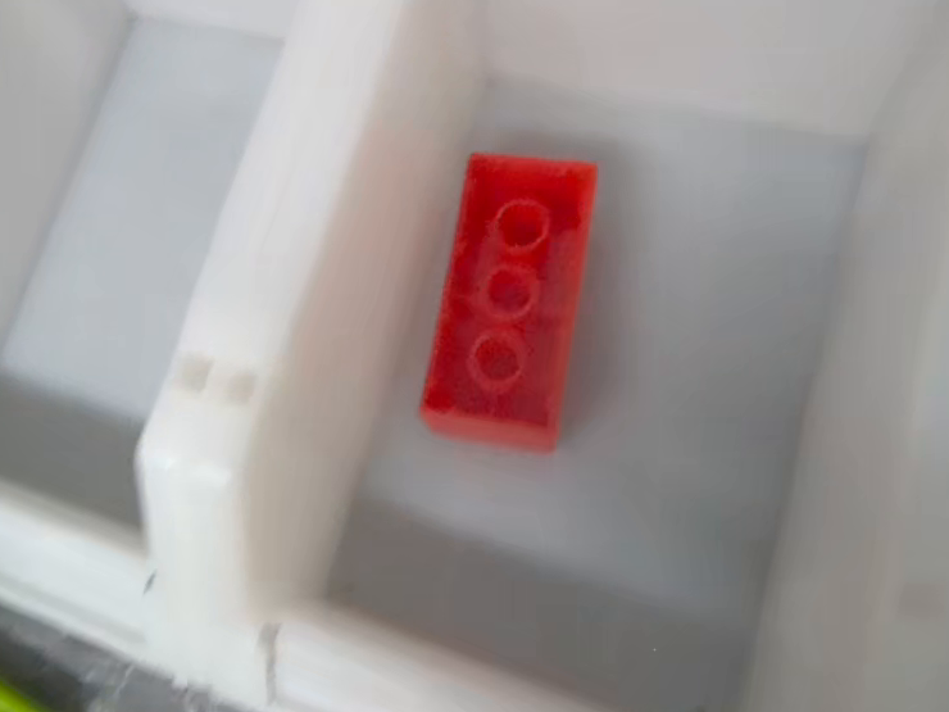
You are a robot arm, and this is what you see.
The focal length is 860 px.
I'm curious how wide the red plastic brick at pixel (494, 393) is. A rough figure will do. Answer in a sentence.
A gripper closing on the red plastic brick at pixel (494, 393) needs an opening of about 0.03 m.
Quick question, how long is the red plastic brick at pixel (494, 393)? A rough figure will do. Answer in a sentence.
The estimate for the length of the red plastic brick at pixel (494, 393) is 0.07 m.
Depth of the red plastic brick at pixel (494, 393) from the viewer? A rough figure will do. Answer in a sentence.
The z-distance from the camera to the red plastic brick at pixel (494, 393) is 0.20 m.
